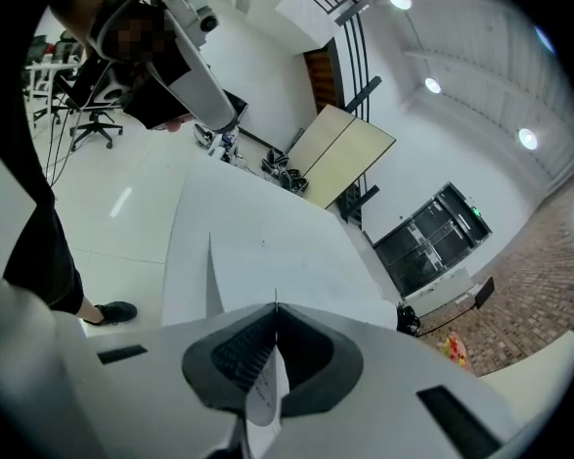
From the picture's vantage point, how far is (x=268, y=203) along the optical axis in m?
0.361

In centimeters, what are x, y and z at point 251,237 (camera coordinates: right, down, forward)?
(-6.1, 1.4, 25.1)

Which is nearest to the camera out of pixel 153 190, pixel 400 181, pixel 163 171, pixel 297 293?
pixel 297 293

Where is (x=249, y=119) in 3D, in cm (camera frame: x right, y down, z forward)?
(-96.2, -296.4, 336.5)

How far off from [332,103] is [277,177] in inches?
97.68

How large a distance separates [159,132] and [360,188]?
5.214 m

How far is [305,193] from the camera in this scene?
276.7 centimetres

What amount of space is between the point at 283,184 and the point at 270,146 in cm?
246.1

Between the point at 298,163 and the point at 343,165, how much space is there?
1.058 m

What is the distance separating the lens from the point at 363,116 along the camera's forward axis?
3.066m

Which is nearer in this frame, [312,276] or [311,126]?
[312,276]

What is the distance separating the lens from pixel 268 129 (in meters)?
3.749

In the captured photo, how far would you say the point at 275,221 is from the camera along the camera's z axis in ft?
1.078

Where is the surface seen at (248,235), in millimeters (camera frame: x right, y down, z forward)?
(-67, 10, 250)

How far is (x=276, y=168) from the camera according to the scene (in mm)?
2789

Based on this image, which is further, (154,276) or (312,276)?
(154,276)

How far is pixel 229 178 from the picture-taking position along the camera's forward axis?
0.321 m

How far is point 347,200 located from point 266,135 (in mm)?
3074

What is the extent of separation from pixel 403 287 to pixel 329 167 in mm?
4193

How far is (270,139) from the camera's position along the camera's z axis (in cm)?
398.7

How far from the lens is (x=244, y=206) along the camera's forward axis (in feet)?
0.971

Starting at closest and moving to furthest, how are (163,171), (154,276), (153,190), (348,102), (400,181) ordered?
(154,276) < (153,190) < (163,171) < (348,102) < (400,181)

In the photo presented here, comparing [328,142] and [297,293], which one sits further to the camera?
[328,142]
